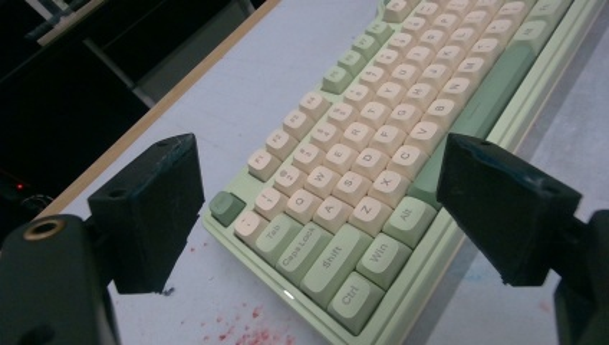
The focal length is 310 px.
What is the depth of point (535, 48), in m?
0.18
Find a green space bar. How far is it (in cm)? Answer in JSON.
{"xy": [480, 114], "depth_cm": 16.8}
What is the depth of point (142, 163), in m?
0.08
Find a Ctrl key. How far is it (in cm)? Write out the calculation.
Pixel: (352, 306)
Endpoints: (341, 322), (368, 281)
Size in the image = sqrt((368 - 341)**2 + (322 - 281)**2) = 49 px
True size ~ 2.1 cm
Distance from the camera = focal length * true size / size in the image = 310 * 2.1 / 49 = 13.3 cm
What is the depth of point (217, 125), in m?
0.34
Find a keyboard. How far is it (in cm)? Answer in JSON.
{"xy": [328, 216], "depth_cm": 16.7}
